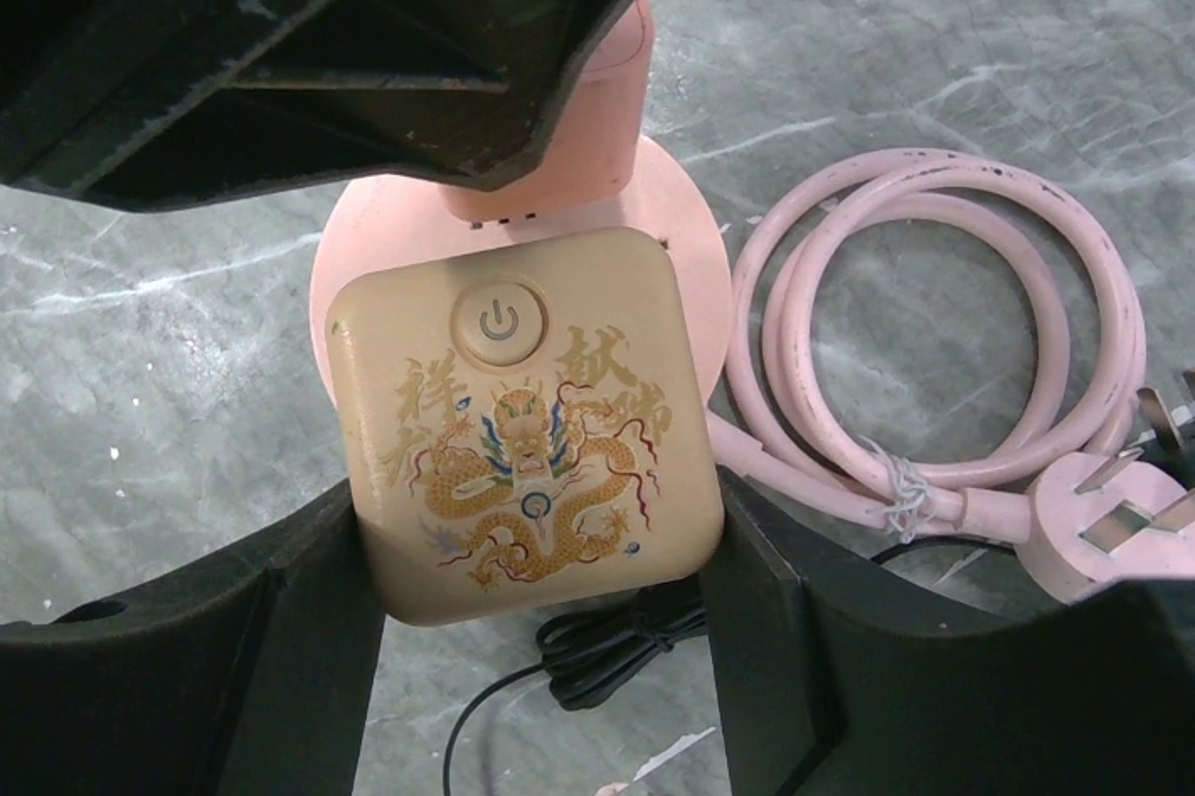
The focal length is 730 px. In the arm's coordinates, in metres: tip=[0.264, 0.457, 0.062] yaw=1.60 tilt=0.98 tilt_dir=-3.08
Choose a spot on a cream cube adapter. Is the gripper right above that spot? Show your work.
Cream cube adapter: at (534, 488)
Spot straight below the gripper: (552, 480)
Offset right in the image ≈ 0.000 m
Offset up in the image ≈ -0.001 m
Image right, in the arm's axes = (cos(yaw), sin(yaw)) = (cos(1.60), sin(1.60)) = (-0.029, 1.000)
Image up, in the arm's axes = (-sin(yaw), cos(yaw)) = (-1.000, -0.029)
Move = offset right × image right + offset up × image up = 0.000 × (-0.029, 1.000) + (-0.001) × (-1.000, -0.029) = (0.001, 0.000) m
Target = tip + move = (0.264, 0.457) + (0.001, 0.000) = (0.265, 0.457) m
Length of the move = √(0.001² + 0.000²) = 0.001 m
Lined up (within 0.02 m)? 0.001 < 0.02, so yes
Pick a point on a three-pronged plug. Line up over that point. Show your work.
Three-pronged plug: at (1120, 519)
Spot straight below the gripper: (552, 480)
Offset right in the image ≈ 0.127 m
Offset up in the image ≈ -0.010 m
Image right, in the arm's axes = (cos(yaw), sin(yaw)) = (cos(1.60), sin(1.60)) = (-0.029, 1.000)
Image up, in the arm's axes = (-sin(yaw), cos(yaw)) = (-1.000, -0.029)
Move = offset right × image right + offset up × image up = 0.127 × (-0.029, 1.000) + (-0.010) × (-1.000, -0.029) = (0.006, 0.127) m
Target = tip + move = (0.264, 0.457) + (0.006, 0.127) = (0.270, 0.584) m
Length of the move = √(0.006² + 0.127²) = 0.127 m
Lined up already (within 0.02 m)? 0.127 ≥ 0.02, so no
